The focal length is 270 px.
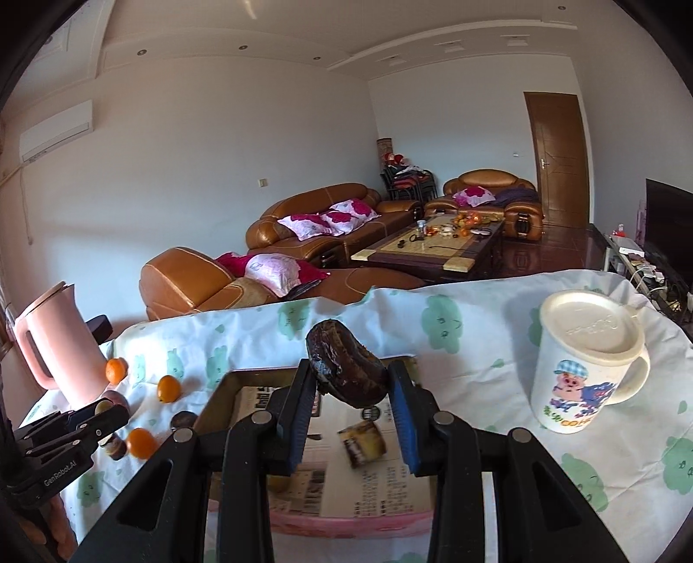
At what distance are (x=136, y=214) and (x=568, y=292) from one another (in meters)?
2.615

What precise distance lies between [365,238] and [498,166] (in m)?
2.607

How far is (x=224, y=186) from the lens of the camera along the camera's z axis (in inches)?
90.28

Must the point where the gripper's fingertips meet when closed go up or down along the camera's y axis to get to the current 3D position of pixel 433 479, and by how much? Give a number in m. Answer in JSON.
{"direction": "down", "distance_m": 0.098}

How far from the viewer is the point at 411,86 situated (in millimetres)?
3279

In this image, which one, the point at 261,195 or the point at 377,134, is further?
the point at 377,134

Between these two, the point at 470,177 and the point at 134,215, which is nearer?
the point at 134,215

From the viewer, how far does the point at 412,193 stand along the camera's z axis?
145.31 inches

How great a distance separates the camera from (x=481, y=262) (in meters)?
1.480

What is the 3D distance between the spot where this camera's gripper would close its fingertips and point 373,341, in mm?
151

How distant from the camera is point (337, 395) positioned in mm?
106

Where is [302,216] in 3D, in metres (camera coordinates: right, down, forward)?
(-0.456, -0.799, 2.499)

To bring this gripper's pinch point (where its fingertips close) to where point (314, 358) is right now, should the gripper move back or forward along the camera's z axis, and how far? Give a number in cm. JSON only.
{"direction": "back", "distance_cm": 2.1}

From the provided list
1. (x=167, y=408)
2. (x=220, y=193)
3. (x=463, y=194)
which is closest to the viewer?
(x=167, y=408)

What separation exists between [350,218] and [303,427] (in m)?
2.824

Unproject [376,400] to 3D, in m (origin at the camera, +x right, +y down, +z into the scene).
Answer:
(0.011, 0.043, 0.106)

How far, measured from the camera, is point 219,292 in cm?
114.3

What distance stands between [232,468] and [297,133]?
11.704ft

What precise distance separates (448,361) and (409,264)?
127.4cm

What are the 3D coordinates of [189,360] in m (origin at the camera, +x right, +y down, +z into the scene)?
(-0.230, 0.089, 0.325)

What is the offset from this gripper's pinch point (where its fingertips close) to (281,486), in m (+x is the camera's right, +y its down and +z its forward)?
(-0.056, 0.114, 0.041)

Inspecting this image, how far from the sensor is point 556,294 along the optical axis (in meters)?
0.177

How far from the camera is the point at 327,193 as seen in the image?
10.120ft

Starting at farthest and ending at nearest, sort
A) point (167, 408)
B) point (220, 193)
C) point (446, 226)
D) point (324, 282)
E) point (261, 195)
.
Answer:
1. point (261, 195)
2. point (220, 193)
3. point (446, 226)
4. point (324, 282)
5. point (167, 408)

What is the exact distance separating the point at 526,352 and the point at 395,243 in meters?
1.659

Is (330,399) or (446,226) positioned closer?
(330,399)

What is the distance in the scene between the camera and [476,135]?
3.163 m
